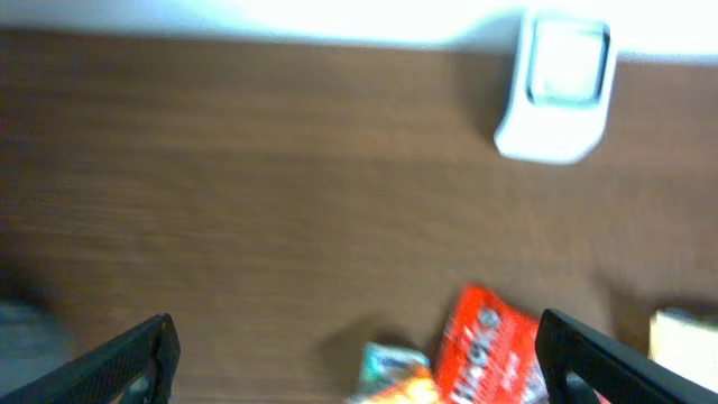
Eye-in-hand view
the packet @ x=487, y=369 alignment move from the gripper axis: 11.6 cm to the right, 20.9 cm down
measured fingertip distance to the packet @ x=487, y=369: 28.7 cm
